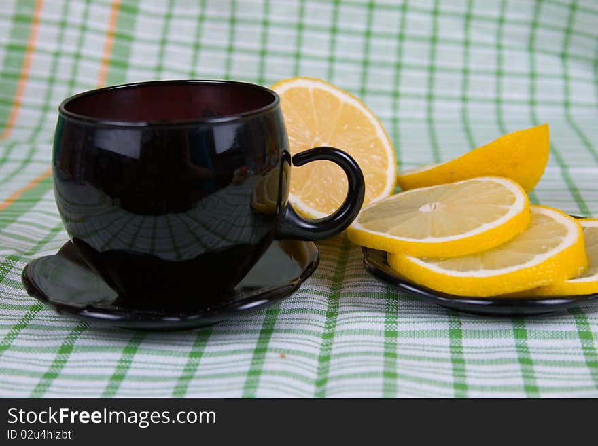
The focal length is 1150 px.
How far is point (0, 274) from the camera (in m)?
0.396
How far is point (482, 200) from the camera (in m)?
0.382
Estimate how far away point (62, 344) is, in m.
0.349
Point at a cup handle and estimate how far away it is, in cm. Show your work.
Position in the image: (341, 214)
Edges: (302, 239), (350, 157)
Span in pixels = sqrt((350 - 302)^2 + (239 - 157)^2) = 95 px
True span ≈ 3.0 cm
Distance from the camera = focal length * true span / span in pixels = 1150 * 3.0 / 95 = 36.3 cm
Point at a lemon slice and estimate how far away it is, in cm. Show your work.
Position in the image: (505, 260)
Edges: (403, 276), (583, 244)
Span in pixels = sqrt((583 - 403)^2 + (276 - 244)^2) = 183 px
True span ≈ 5.6 cm
Distance from the camera = focal length * true span / span in pixels = 1150 * 5.6 / 183 = 35.2 cm
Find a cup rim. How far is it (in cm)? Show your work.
Position in the image: (170, 122)
Edges: (58, 110), (278, 102)
Span in pixels = sqrt((278 - 58)^2 + (110 - 102)^2) = 220 px
True span ≈ 6.3 cm
Distance from the camera = focal length * true span / span in pixels = 1150 * 6.3 / 220 = 32.9 cm
